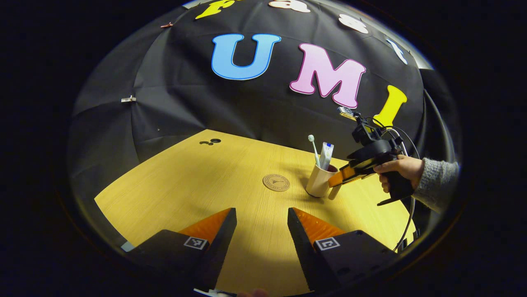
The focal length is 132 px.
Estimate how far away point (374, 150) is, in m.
0.189
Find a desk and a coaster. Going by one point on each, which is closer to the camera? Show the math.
Desk: pixel (197, 182), depth ~ 32.7 cm
Coaster: pixel (277, 182), depth ~ 40.3 cm
Depths: 32.7 < 40.3
Closer: desk
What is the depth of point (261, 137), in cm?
71.2
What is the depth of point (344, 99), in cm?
50.6
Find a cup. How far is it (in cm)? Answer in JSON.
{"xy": [319, 182], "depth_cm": 34.4}
